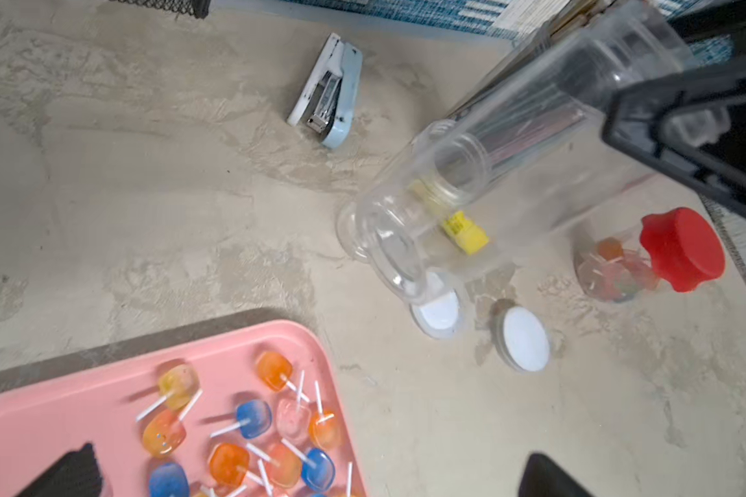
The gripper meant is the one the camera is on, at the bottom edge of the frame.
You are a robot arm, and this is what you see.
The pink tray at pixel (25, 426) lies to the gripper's left.
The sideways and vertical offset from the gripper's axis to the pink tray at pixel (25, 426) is 14.5cm to the left and 9.6cm down.
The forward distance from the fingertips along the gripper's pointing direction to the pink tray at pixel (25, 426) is 9.4cm.
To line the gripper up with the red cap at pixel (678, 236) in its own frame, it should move 32.6cm to the right and 9.1cm down.
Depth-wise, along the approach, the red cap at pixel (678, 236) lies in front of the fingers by 27.8cm.
